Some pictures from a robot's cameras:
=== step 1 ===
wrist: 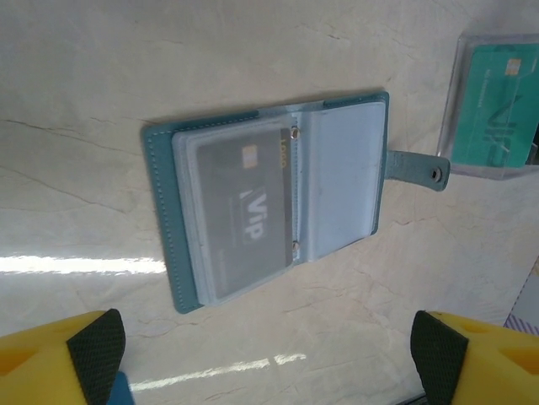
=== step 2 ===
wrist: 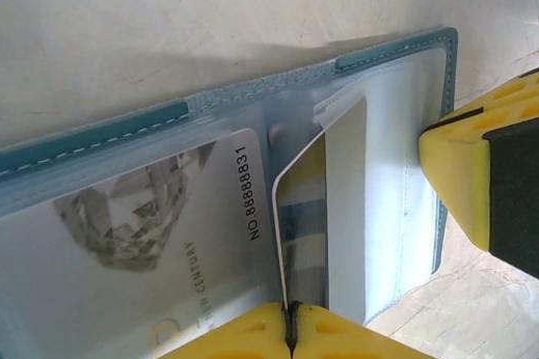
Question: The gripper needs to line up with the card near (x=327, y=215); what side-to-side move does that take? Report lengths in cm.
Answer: Right by 1.0 cm

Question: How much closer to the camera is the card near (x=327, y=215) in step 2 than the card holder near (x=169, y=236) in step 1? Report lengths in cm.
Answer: 4.1 cm

